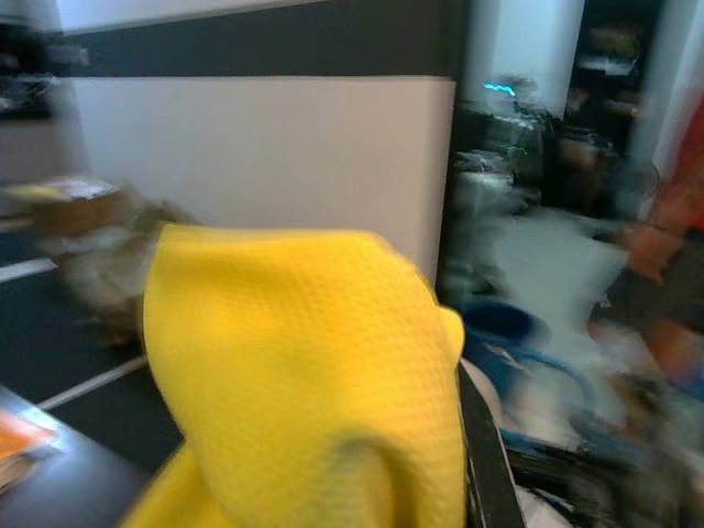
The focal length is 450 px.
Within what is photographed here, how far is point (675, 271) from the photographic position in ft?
3.03

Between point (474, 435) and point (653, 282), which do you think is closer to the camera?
point (474, 435)

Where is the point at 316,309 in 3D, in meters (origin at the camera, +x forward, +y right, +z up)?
(0.062, -0.005, -0.006)

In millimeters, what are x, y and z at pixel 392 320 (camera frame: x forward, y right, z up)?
(63, 5, -8)

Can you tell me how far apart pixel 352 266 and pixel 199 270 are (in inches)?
0.96

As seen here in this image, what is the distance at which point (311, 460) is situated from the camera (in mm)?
60

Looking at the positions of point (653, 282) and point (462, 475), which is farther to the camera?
point (653, 282)

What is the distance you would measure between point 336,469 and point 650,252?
3.555ft

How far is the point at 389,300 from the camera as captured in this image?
2.51 inches

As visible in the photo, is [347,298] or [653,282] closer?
[347,298]

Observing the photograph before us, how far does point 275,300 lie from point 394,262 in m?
0.02

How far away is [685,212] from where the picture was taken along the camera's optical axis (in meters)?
0.91

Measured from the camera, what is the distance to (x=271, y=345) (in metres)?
0.06

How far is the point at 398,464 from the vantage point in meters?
0.06

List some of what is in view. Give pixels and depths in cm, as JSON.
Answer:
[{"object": "yellow garment", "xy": [298, 364], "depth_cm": 6.2}]

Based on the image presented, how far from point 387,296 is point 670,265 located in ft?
3.52

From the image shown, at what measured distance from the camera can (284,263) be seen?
6.6 cm

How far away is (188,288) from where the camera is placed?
7.1 cm
